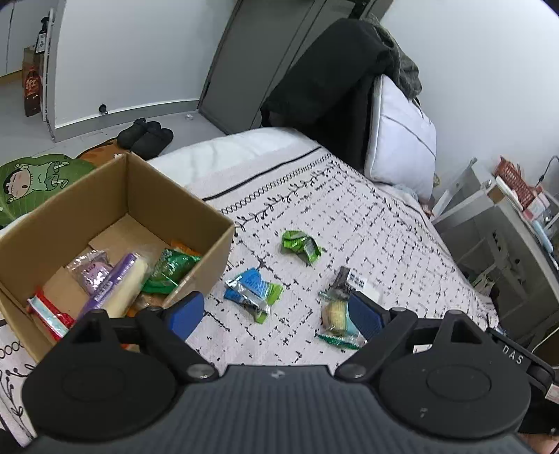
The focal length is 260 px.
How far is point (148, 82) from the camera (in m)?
1.030
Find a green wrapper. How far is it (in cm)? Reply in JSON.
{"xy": [297, 241], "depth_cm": 34.4}
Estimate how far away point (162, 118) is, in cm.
124.4
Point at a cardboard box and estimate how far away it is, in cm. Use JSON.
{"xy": [123, 207], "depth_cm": 27.3}
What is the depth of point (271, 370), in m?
0.061
